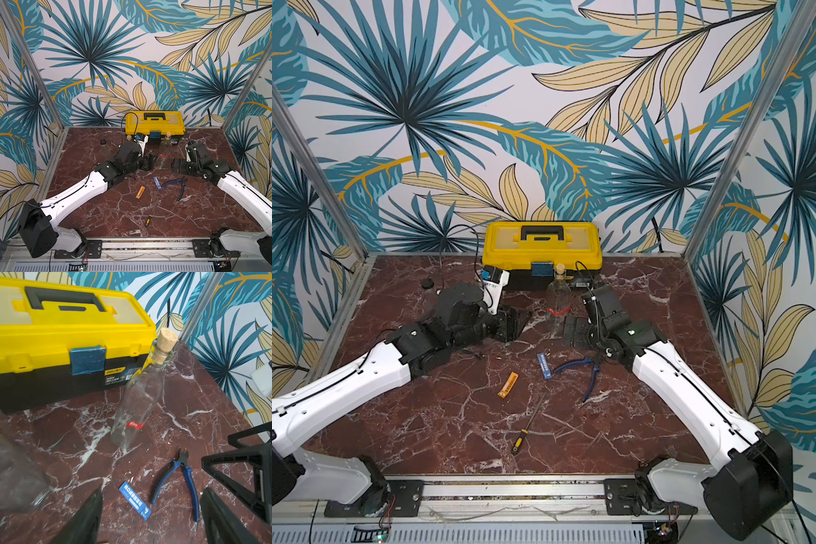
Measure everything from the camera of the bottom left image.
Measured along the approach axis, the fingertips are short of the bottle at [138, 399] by 15.2 centimetres.
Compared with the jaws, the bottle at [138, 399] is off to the left.
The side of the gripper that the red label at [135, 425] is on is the left.
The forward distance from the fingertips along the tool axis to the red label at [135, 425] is 17.0 centimetres.
